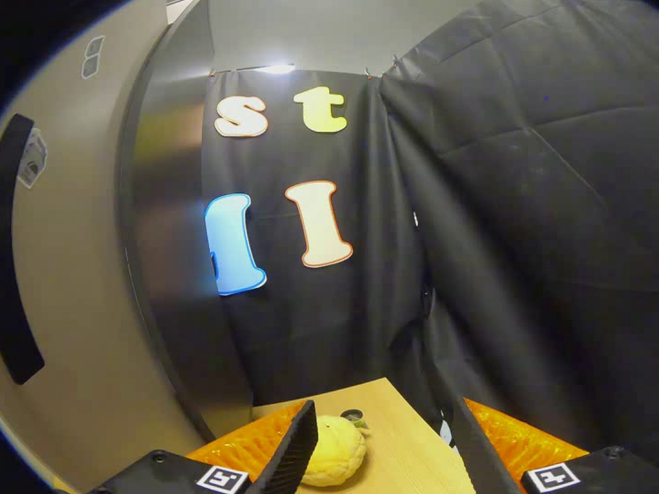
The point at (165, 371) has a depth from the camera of 26.2 cm.
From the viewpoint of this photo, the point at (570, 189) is 40.2 cm away.
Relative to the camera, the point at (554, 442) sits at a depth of 5.9 cm.
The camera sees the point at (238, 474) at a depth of 6.2 cm.
